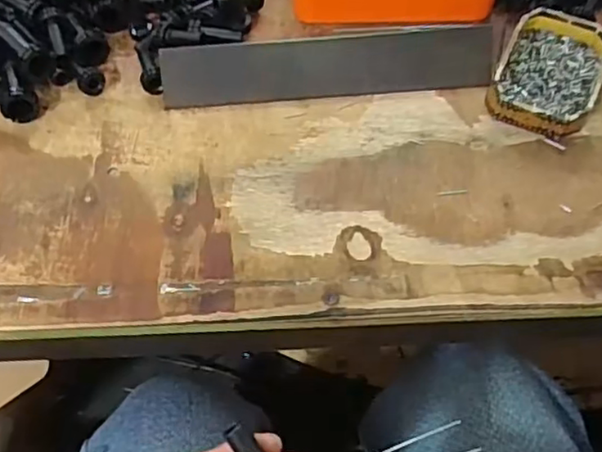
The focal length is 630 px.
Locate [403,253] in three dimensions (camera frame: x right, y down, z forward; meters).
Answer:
(0.058, 0.016, 0.359)

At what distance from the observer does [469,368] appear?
0.408m

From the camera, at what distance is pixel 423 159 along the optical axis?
39.6 centimetres

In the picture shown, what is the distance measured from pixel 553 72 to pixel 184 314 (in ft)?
0.926

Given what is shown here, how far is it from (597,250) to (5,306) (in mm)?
333

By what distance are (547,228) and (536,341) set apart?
780mm

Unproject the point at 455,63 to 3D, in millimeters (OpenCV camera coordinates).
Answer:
(102, -108, 420)

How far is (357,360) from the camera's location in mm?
1082

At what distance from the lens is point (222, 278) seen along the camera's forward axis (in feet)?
1.155

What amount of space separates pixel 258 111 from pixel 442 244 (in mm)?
149

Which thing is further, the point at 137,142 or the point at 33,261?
the point at 137,142

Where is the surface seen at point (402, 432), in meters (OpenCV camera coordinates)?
(0.068, 0.140, 0.428)

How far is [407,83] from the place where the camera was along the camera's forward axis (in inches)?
16.74

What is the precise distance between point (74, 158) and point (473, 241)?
9.99 inches

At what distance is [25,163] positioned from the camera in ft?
1.309

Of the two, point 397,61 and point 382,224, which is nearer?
point 382,224

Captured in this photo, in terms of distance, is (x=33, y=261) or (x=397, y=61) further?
(x=397, y=61)

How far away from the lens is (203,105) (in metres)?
0.419

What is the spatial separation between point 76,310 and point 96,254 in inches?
1.42

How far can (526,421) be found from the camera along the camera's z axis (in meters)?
0.389

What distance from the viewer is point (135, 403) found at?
41.6 centimetres
